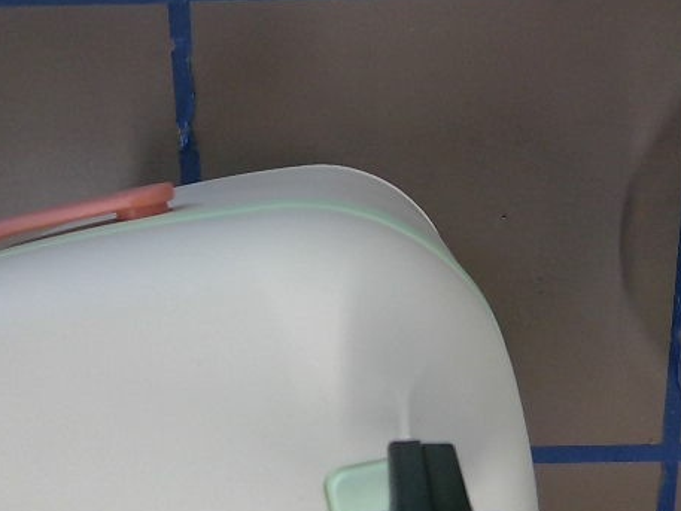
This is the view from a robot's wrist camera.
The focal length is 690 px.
Query: Please compute the straight-line distance between the spot at pixel (12,130) and the spot at pixel (152,425). [cm]
Result: approx. 22.6 centimeters
Query: Work out whether the spot at pixel (12,130) or the spot at pixel (294,452) is the more distant one.
Result: the spot at pixel (12,130)
Query: The spot at pixel (201,249) — depth? [cm]
Result: approx. 16.8 centimeters
Query: If you stretched a string from the spot at pixel (294,452) straight to the spot at pixel (207,280), how long would it be? [cm]
Result: approx. 4.5 centimeters
Query: What depth does the camera see the spot at pixel (100,246) at? [cm]
Result: approx. 17.3 centimeters
Query: Say whether the spot at pixel (152,425) is located less than 6.8 centimeters from the camera that shot this. Write 1 for yes and 0 for no.
Result: 0
Query: What's the depth to the spot at pixel (207,280)? [cm]
Result: approx. 16.4 centimeters
Query: Camera distance of the spot at pixel (167,243)? [cm]
Result: approx. 17.0 centimeters
